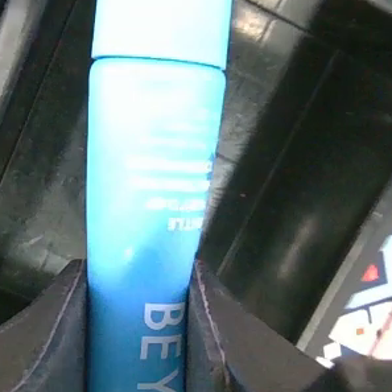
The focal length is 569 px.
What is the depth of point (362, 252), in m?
0.162
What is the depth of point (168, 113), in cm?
10.9
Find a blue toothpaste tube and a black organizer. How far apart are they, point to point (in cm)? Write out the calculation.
Blue toothpaste tube: at (160, 128), depth ≈ 10.9 cm
Black organizer: at (319, 154), depth ≈ 20.1 cm
Difference across the image ≈ 6.1 cm
Depth difference = 20.1 - 10.9 = 9.2 cm
Straight-line distance = √(difference across the image² + depth difference²) = √(6.1² + 9.2²) = 11.0 cm
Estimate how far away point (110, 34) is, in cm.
11.0
